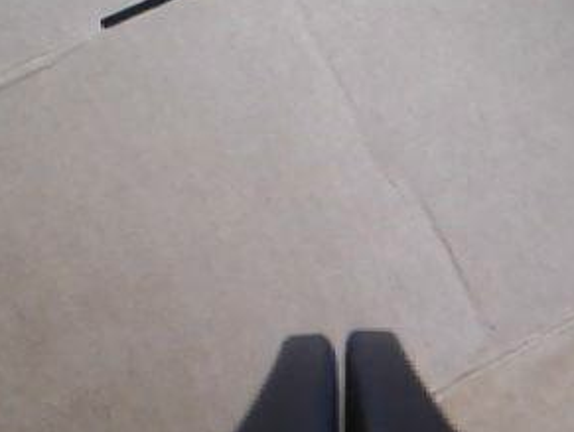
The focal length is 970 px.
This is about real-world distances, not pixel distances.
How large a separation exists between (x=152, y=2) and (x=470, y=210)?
0.267ft

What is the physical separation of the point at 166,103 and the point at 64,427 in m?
0.068

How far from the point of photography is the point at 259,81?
0.676 feet

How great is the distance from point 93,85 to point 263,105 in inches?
1.42

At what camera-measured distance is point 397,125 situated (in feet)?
0.668

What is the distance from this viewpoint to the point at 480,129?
203mm

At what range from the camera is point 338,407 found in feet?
0.331

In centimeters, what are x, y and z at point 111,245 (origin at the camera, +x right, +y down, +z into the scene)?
(-3.6, 0.6, 20.1)

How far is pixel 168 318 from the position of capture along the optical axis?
198mm

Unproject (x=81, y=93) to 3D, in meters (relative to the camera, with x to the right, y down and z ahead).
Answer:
(-0.043, -0.026, 0.207)

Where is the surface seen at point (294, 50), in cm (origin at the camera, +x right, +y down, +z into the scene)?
(0.2, -3.6, 20.7)

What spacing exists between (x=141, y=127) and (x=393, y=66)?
2.16 inches

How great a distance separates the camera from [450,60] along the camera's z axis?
0.675 ft

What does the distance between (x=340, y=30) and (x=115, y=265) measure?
6.8 centimetres

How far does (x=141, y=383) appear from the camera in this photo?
0.196 meters

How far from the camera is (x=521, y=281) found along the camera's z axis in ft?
0.647

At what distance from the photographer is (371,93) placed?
0.672 ft

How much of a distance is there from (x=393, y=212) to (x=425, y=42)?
1.49 inches
